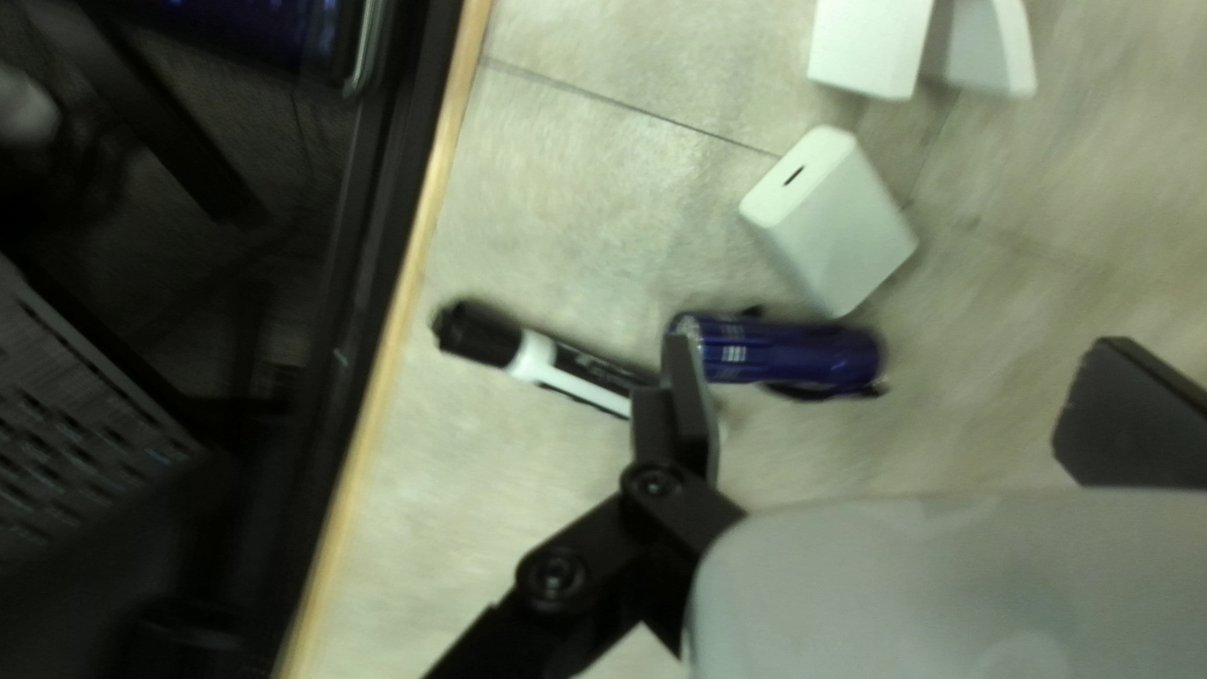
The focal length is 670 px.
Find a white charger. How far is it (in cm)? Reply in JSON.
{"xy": [823, 213], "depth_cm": 21.7}
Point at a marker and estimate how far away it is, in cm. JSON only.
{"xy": [479, 336], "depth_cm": 20.7}
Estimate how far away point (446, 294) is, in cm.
21.3
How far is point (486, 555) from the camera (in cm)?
27.2
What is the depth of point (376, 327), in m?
0.21
